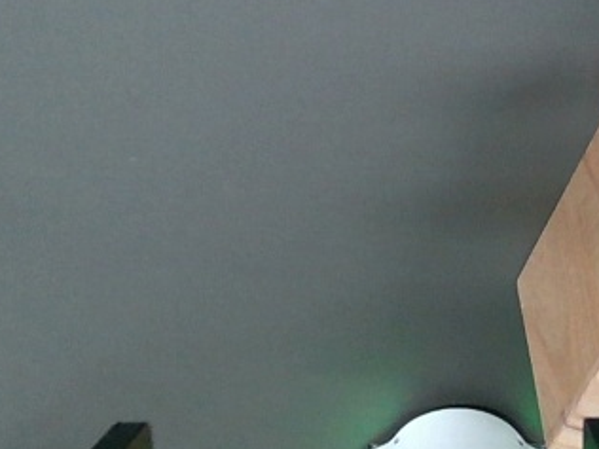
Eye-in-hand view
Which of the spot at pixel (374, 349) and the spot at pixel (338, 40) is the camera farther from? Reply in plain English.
Between the spot at pixel (374, 349) and the spot at pixel (338, 40), the greater distance from the camera belongs to the spot at pixel (374, 349).
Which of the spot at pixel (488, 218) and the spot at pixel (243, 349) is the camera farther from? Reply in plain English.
Between the spot at pixel (488, 218) and the spot at pixel (243, 349), the greater distance from the camera belongs to the spot at pixel (243, 349).
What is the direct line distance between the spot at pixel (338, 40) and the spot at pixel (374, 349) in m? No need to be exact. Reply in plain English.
As the crow flies, the spot at pixel (338, 40) to the spot at pixel (374, 349) is 0.30 m.
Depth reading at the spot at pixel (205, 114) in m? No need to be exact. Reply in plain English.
The estimated depth of the spot at pixel (205, 114) from the camera is 0.62 m.
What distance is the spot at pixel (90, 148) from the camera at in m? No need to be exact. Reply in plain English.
The depth at the spot at pixel (90, 148) is 0.66 m.
